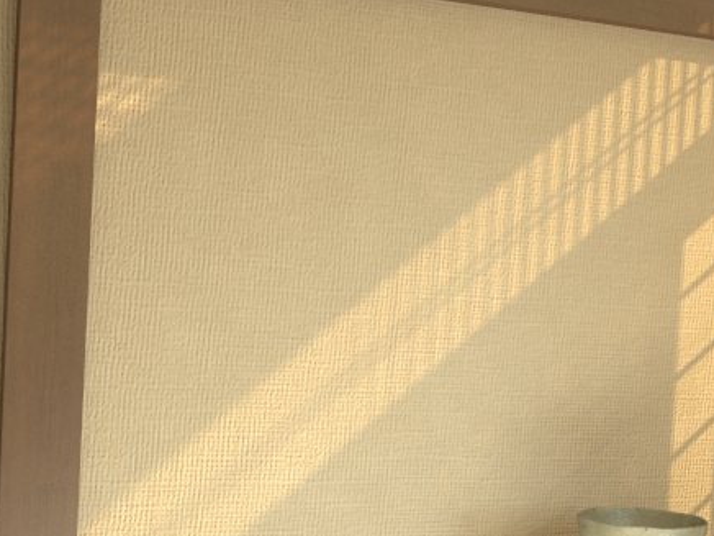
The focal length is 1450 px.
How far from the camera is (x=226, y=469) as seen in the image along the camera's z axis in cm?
394

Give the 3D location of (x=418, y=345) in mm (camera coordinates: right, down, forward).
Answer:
(174, 218, 4112)

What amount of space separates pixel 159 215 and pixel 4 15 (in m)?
0.61

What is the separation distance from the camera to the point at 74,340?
3.73 meters

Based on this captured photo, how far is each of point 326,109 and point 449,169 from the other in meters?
0.39

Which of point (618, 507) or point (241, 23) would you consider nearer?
point (241, 23)

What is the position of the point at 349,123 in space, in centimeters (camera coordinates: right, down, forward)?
(-2, -39, 404)

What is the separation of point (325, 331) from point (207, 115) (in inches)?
25.9

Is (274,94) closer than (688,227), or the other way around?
(274,94)

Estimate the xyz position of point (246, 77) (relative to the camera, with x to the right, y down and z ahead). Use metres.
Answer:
(-0.29, -0.50, 3.94)

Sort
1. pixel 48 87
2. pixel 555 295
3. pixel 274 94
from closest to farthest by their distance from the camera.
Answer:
1. pixel 48 87
2. pixel 274 94
3. pixel 555 295

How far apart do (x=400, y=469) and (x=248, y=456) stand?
1.45ft

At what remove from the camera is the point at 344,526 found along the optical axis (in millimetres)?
4045

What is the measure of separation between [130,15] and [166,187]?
445mm

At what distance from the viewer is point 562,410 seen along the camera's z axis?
4260 millimetres

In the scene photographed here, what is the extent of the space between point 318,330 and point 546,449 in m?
0.79

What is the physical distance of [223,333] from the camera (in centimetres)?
393

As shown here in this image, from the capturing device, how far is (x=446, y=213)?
4.13 meters

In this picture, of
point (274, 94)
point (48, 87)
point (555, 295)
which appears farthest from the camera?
point (555, 295)

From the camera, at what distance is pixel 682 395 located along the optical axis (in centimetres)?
439

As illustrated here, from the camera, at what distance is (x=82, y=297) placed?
3.74m

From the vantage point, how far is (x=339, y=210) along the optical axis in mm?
4032
